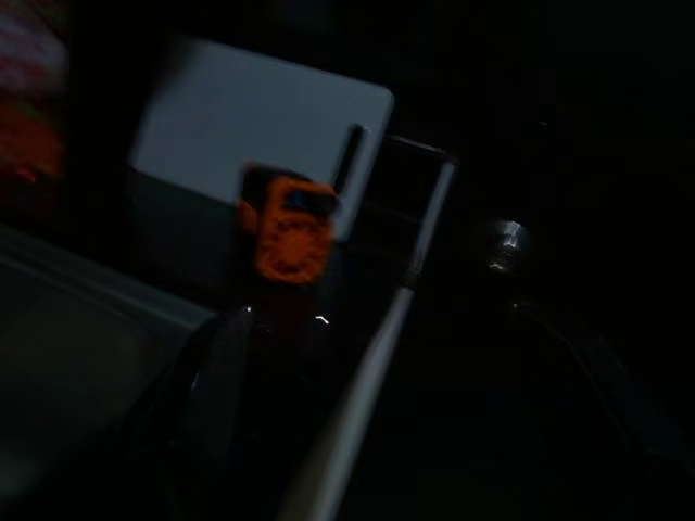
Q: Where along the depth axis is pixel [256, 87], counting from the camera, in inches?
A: 19 in
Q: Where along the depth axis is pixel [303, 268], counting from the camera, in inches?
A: 13 in
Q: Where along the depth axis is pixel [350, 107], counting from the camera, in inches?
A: 18 in
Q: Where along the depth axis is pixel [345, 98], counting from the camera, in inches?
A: 18 in
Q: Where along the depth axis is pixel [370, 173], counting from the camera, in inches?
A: 18 in
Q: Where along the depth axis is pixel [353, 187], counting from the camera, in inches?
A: 18 in
